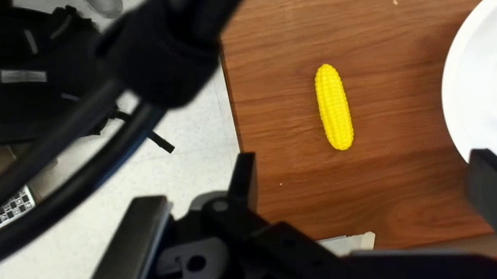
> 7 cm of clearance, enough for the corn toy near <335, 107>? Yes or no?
Yes.
